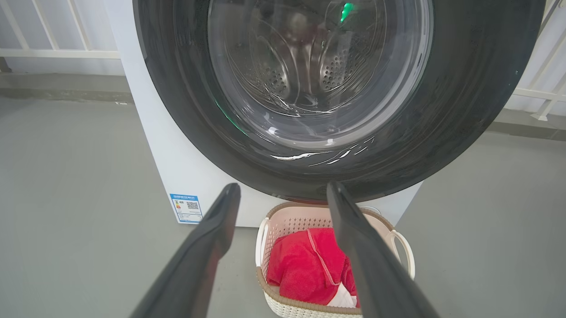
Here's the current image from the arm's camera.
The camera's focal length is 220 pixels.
Input: What's the straight distance from pixel (211, 74) over to pixel (59, 256)? In centimeters, please. No need to be exact. Number only.
Output: 62
Input: distance from camera to pixel (236, 276)? In centimeters, please. No need to be exact. Number only.
Output: 53
Input: How much distance lies between pixel (315, 122) and pixel (42, 190), point to point? In centimeters, please. No need to be exact. Number only.
Output: 93
Input: What distance is there between pixel (236, 276) and pixel (260, 277)? In centimeters, please. No need to be exact. Number only.
Output: 17
Input: Is the distance from the camera to pixel (42, 190) greater than the distance to pixel (260, 277)? Return a boolean.
Output: true
